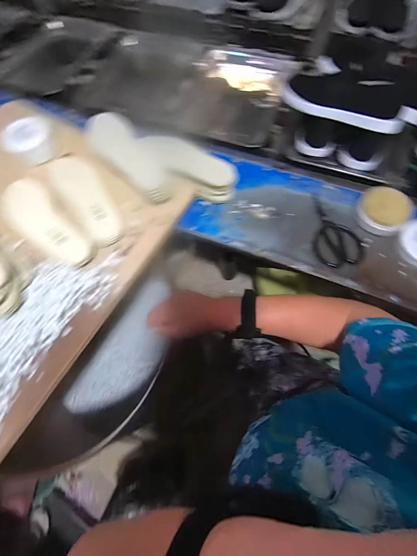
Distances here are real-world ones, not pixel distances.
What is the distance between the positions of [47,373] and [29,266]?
0.702 ft

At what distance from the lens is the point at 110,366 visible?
923 millimetres

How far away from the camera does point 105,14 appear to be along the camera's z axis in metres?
0.984

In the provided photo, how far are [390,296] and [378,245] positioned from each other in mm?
115

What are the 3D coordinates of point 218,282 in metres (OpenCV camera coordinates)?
(0.051, 0.017, 1.208)

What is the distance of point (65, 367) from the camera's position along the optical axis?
485 mm

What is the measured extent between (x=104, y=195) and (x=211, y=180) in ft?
0.787

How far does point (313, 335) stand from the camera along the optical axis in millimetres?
348

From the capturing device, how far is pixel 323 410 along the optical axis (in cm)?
28.7

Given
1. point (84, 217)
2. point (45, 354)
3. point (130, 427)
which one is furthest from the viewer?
point (130, 427)

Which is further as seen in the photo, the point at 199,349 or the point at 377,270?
the point at 199,349

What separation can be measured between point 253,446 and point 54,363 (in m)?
0.372

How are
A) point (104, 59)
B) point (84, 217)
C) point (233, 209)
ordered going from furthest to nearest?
point (104, 59) > point (233, 209) > point (84, 217)

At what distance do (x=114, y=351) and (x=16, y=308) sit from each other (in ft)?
1.571

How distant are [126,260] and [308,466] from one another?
450 mm

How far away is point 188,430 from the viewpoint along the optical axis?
94.2cm

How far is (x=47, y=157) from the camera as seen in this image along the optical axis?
2.091 ft

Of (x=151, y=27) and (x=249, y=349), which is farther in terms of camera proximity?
(x=151, y=27)

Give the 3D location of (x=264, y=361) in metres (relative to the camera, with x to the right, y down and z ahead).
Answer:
(0.109, 0.159, 0.511)

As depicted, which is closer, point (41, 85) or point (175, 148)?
point (175, 148)

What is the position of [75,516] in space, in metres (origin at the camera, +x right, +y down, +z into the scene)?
(-0.426, 0.767, 0.900)

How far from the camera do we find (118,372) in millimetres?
908

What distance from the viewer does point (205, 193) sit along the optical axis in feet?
1.988
